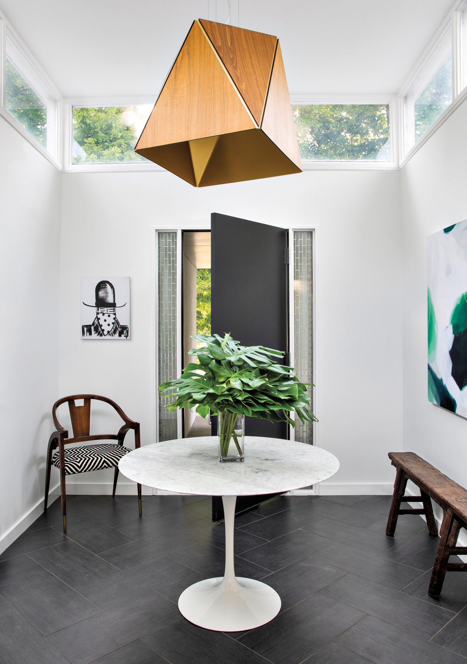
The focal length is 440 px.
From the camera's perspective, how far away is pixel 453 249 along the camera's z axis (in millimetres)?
2752

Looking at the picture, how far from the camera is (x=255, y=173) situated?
7.18 feet

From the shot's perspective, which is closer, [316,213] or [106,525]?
[106,525]

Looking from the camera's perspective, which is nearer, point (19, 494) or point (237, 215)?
point (19, 494)

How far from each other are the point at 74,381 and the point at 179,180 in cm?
197

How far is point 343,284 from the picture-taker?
3824mm

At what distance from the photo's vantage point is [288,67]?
3.43 meters

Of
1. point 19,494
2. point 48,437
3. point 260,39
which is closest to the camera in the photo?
point 260,39

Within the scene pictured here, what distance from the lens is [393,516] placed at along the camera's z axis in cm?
297

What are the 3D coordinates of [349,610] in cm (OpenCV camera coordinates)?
(56, 135, 216)

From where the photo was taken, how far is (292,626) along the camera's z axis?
2.04 m

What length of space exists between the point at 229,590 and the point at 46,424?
2.12m

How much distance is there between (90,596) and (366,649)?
4.45 feet

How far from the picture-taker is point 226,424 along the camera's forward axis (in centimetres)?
202

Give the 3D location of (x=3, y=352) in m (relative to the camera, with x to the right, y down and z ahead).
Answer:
(-1.48, 0.13, 2.87)

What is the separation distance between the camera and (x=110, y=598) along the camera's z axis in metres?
2.27

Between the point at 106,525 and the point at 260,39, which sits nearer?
the point at 260,39

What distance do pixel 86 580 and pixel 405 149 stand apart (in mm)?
3884

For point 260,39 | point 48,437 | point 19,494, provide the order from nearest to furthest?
point 260,39
point 19,494
point 48,437

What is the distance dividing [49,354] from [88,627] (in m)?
2.15

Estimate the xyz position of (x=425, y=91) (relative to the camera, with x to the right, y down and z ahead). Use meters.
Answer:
(1.44, -1.80, 3.33)

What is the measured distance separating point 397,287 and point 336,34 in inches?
76.6

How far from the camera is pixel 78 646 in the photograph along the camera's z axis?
192cm
